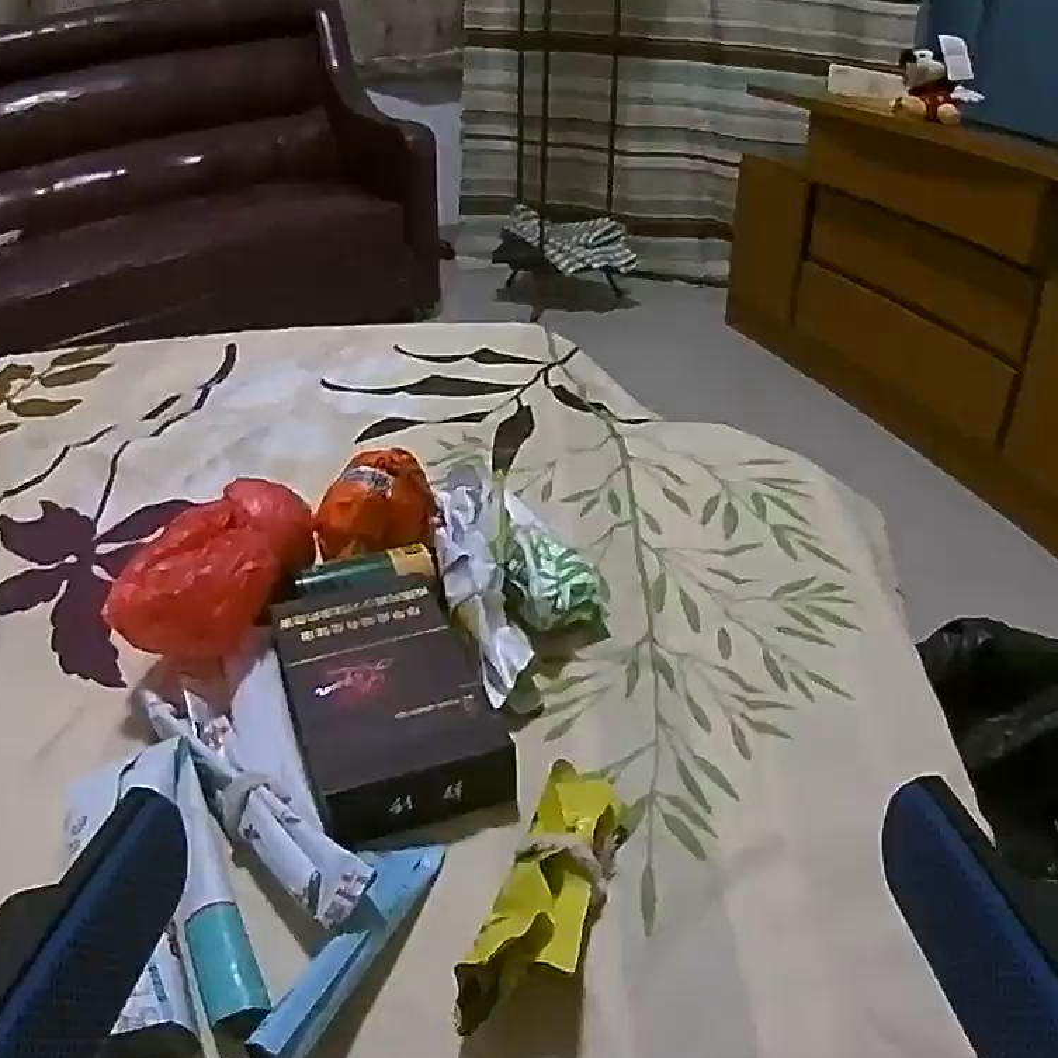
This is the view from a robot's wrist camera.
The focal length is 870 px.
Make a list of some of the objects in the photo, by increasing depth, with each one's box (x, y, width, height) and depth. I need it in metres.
- teal and white tube: [139, 742, 132, 295], 0.173 m
- yellow crumpled wrapper: [455, 760, 167, 276], 0.181 m
- black box: [270, 577, 247, 270], 0.236 m
- red plastic bag: [104, 479, 208, 186], 0.253 m
- green crumpled wrapper: [502, 495, 102, 137], 0.288 m
- mickey mouse figurine: [894, 35, 88, 90], 1.530 m

